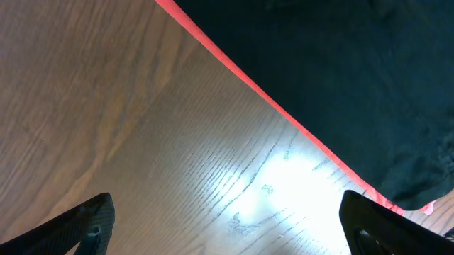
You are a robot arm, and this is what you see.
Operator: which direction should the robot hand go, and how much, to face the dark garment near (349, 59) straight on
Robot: 14 cm to the right; 3 cm up
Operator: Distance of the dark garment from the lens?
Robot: 26 cm
